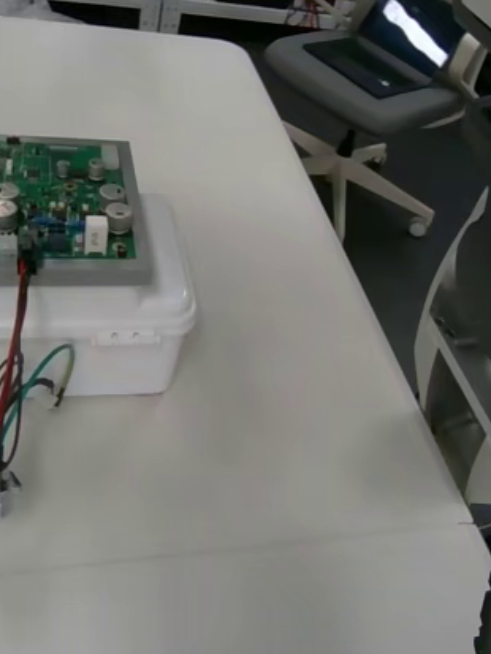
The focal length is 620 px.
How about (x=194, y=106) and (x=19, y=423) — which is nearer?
(x=19, y=423)

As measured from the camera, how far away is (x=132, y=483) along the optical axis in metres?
0.463

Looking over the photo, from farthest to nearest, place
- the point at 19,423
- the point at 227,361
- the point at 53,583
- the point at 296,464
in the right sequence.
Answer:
the point at 227,361 > the point at 296,464 > the point at 19,423 > the point at 53,583

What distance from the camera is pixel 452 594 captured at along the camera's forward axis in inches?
18.20

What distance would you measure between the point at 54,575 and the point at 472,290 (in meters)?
0.343

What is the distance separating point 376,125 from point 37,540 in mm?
1436

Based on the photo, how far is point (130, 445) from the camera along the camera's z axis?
1.592 feet

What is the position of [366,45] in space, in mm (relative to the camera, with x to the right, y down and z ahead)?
(372, -870, 1888)

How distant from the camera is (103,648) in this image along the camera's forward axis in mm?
383

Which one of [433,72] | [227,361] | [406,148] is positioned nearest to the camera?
[227,361]

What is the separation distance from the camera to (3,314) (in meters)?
0.405

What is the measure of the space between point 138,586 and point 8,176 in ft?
1.000

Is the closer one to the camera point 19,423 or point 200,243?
point 19,423

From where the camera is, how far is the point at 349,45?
1.861m

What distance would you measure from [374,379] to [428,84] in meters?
1.461

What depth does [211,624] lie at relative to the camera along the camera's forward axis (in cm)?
40.8

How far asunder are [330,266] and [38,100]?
45.8 centimetres

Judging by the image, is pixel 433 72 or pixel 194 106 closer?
pixel 194 106

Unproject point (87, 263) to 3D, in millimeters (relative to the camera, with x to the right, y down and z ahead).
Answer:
(-103, -42, 403)

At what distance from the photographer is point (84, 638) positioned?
0.384 m

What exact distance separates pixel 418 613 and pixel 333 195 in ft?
5.320

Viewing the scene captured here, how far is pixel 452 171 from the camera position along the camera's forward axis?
2.415m

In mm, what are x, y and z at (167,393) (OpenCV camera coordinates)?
(-66, 56, 526)
